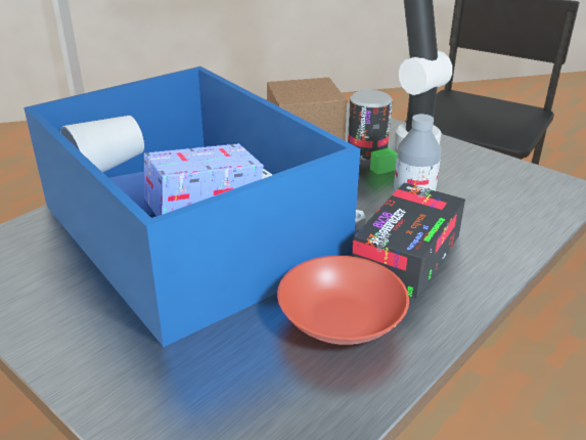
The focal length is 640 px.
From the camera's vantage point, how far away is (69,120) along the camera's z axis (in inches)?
37.96

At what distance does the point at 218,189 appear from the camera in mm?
771

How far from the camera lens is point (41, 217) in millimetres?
988

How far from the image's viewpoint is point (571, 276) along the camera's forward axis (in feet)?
7.432

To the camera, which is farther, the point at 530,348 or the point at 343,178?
the point at 530,348

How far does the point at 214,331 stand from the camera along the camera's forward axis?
2.538 feet

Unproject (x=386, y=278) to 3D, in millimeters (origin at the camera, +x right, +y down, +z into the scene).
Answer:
(118, 75, 812)

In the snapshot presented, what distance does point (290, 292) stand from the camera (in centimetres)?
79.9

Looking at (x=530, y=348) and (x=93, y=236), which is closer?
(x=93, y=236)

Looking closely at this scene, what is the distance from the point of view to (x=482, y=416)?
68.49 inches

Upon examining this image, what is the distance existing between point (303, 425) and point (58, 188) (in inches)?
19.81

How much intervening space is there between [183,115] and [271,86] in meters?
0.195

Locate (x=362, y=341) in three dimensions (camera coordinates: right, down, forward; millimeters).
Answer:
(78, 136, 716)

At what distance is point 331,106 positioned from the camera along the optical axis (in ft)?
3.740

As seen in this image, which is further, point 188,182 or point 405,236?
point 405,236

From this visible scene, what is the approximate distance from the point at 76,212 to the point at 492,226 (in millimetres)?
612

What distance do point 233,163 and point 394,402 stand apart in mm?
336
